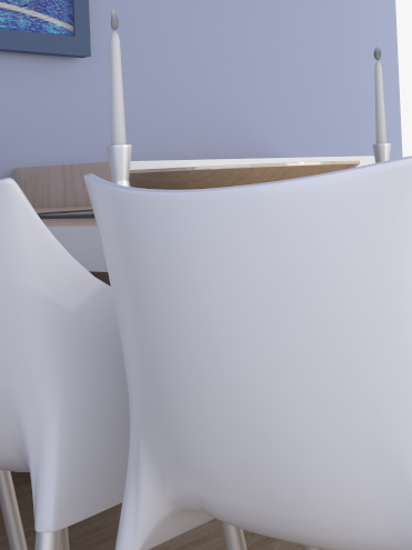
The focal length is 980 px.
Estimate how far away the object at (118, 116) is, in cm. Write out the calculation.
Edge pixels: (117, 15), (117, 184)
Actual span ~ 27.6 cm
Span in pixels = 184 - 15 = 169 px
Depth = focal length * actual span / span in pixels = 980 * 27.6 / 169 = 160.0 cm
